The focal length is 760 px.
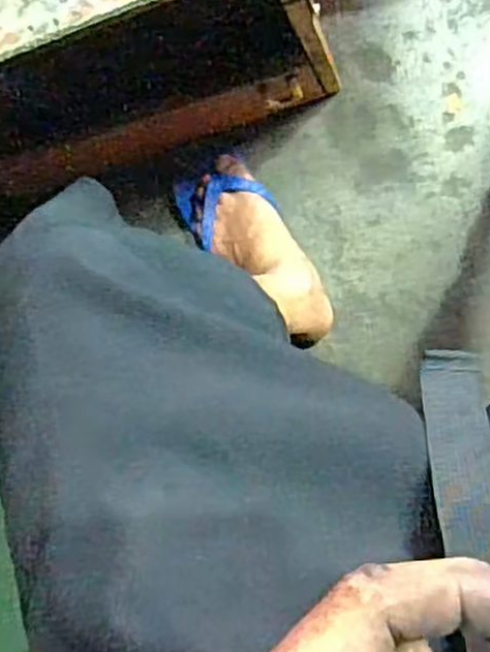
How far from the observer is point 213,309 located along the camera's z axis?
42.6 centimetres

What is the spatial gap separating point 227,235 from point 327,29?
293 mm

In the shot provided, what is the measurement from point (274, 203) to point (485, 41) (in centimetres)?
32.4

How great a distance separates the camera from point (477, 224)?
0.902 meters

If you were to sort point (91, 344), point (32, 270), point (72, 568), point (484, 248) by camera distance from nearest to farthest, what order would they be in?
point (72, 568)
point (91, 344)
point (32, 270)
point (484, 248)

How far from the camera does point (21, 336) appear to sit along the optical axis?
430mm

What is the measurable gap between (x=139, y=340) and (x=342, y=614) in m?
0.236

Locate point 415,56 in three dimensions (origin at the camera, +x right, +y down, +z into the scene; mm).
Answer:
(208, -330, 887)

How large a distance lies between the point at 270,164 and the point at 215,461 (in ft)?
2.025

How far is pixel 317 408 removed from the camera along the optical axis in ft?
1.295

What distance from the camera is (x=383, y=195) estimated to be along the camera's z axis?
36.14 inches

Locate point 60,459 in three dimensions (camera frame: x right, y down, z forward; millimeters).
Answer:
(-91, 65, 391)

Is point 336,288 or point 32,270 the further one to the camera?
point 336,288

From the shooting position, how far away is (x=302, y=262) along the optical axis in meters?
0.861

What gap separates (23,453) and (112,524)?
3.09 inches

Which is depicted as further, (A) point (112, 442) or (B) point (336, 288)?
(B) point (336, 288)

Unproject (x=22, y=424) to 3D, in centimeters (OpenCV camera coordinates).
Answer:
(-11.9, 5.2, 42.0)

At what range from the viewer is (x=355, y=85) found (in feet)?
2.955

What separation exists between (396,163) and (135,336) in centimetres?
59.2

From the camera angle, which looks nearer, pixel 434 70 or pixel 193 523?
pixel 193 523

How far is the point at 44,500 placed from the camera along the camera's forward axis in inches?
15.55

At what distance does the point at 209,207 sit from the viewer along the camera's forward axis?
0.917m

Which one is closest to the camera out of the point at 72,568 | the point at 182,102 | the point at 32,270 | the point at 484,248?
the point at 72,568
